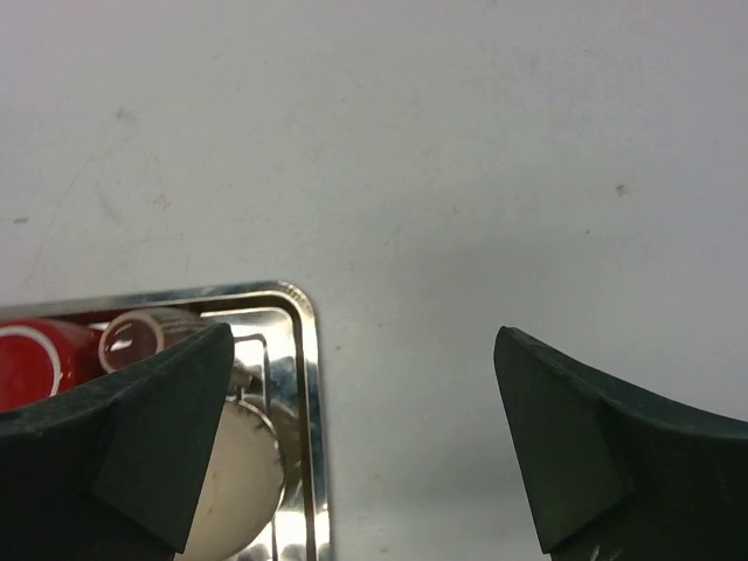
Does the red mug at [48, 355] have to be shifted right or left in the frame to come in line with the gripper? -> right
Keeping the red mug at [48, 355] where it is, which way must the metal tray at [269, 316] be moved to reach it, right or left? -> left
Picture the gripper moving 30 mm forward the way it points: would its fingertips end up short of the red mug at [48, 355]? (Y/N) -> Y.
